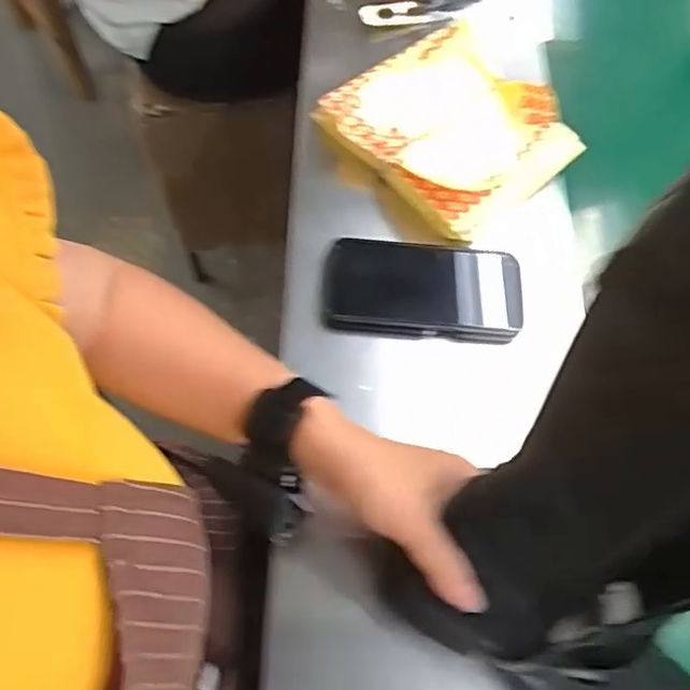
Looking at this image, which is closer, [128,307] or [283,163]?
[128,307]

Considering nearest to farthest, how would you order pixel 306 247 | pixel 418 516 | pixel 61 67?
pixel 418 516 → pixel 306 247 → pixel 61 67

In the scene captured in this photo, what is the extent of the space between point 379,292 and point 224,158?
60.6 centimetres

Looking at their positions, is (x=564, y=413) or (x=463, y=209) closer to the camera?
(x=564, y=413)

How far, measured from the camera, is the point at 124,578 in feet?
0.853

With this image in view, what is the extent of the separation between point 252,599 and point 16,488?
0.255 m

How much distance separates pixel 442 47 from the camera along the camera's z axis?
1.958ft

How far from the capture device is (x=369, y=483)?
0.369 meters

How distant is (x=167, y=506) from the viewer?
299 millimetres

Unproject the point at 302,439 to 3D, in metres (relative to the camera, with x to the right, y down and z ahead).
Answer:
(-0.025, 0.056, 0.382)

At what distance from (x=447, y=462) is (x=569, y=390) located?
11.3cm

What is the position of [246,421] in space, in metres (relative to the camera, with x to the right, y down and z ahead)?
(-0.062, 0.048, 0.400)

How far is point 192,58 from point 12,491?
30.87 inches

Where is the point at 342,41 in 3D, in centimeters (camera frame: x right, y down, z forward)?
(-0.3, -33.2, 70.0)

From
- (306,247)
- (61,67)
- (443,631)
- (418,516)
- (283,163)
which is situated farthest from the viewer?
(61,67)

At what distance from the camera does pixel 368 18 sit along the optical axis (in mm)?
654

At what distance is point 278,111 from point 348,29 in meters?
0.272

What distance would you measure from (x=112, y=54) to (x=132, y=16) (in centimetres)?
84.0

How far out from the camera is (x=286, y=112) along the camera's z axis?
0.938m

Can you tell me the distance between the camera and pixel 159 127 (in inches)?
37.55

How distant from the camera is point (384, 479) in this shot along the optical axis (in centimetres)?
36.9

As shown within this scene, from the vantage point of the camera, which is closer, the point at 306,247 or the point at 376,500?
the point at 376,500

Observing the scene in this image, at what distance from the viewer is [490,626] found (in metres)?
0.371
